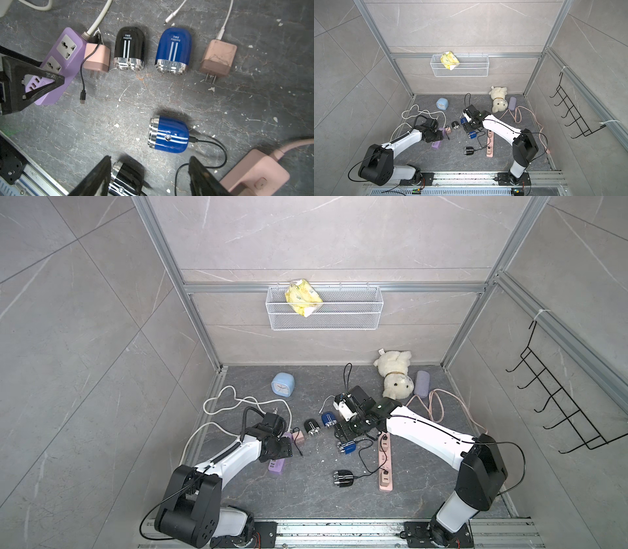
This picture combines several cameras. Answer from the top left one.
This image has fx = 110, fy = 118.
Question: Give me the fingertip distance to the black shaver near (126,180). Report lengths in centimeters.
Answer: 14.9 cm

